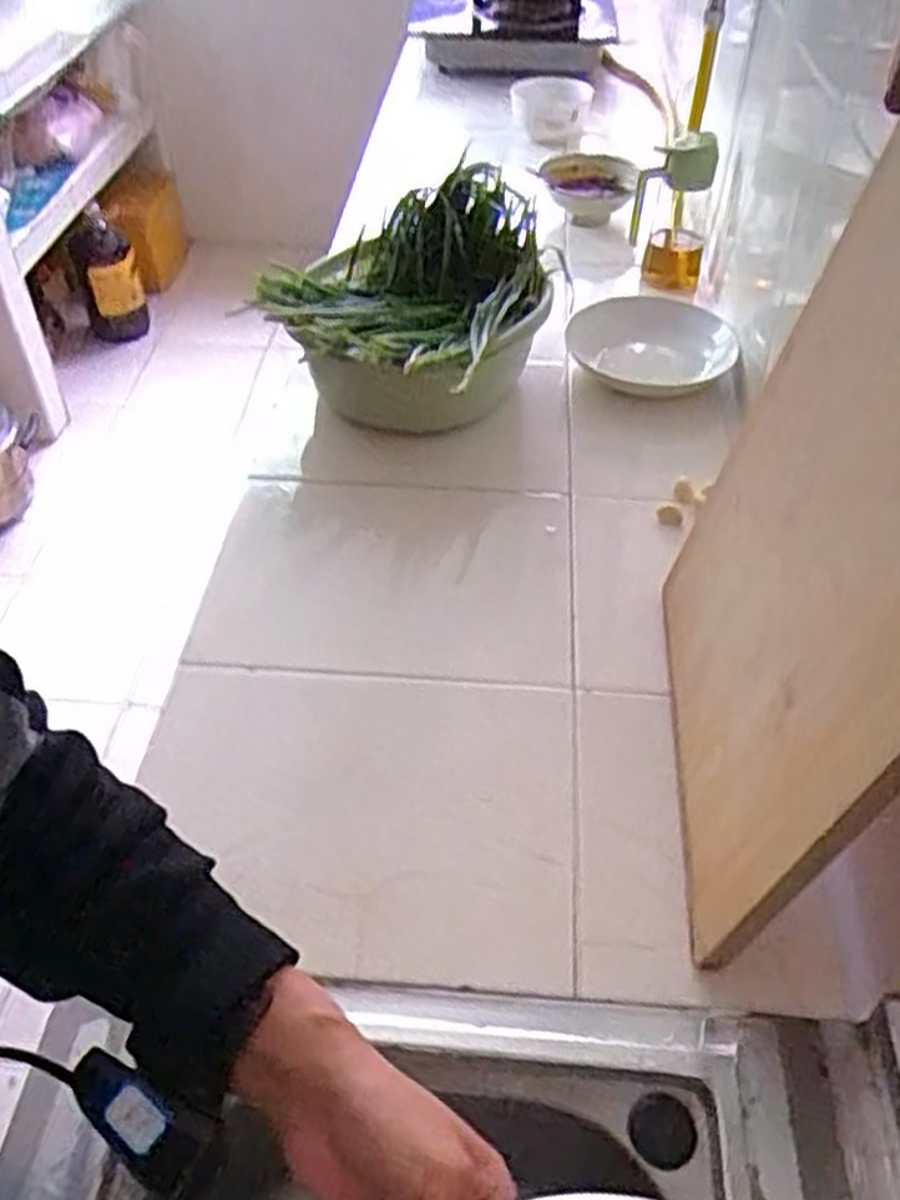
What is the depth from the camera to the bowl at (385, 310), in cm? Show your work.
Opposite edges: (304, 357), (537, 216)
True span across the line of sight ≈ 29.9 cm
Span in the image = √((537 − 304)² + (357 − 216)²) = 272 px
Focal length ≈ 950 px
Distance from the camera = focal length × true span / span in the image = 950 × 29.9 / 272 = 104.4 cm
